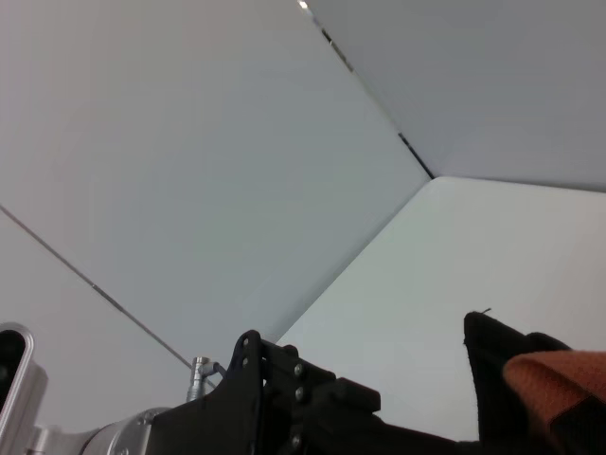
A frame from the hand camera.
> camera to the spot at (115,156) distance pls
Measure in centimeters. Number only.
60.7
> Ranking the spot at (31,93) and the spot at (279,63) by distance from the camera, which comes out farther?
spot at (279,63)
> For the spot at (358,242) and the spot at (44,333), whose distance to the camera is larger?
spot at (358,242)
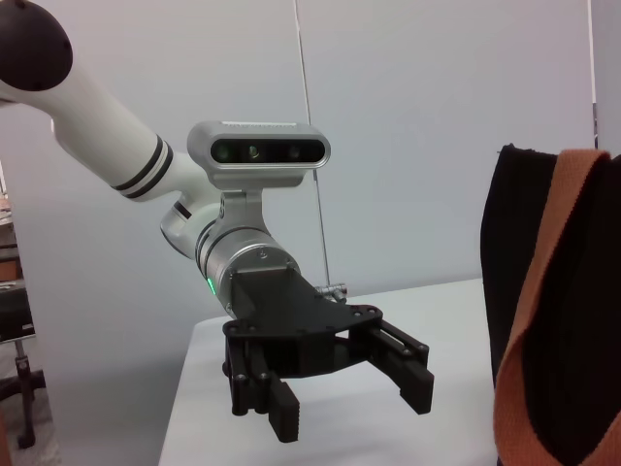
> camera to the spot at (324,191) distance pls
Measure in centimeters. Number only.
78.1
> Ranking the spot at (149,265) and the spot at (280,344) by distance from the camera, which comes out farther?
spot at (149,265)
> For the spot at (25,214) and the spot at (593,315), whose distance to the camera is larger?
spot at (25,214)
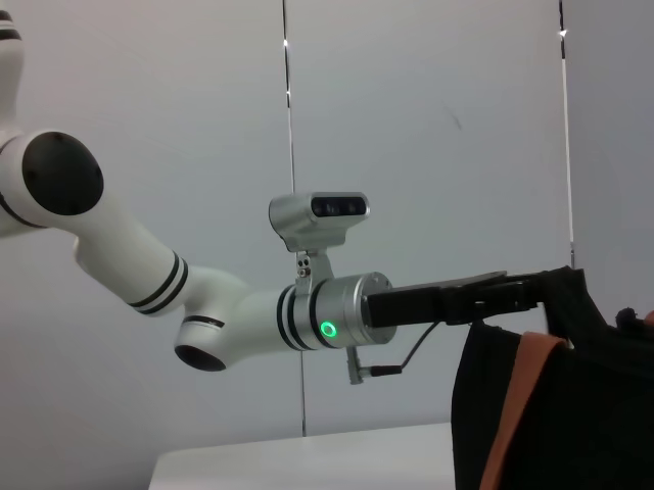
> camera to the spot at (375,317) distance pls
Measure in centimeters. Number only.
45.7
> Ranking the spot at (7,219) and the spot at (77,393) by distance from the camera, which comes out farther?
spot at (77,393)
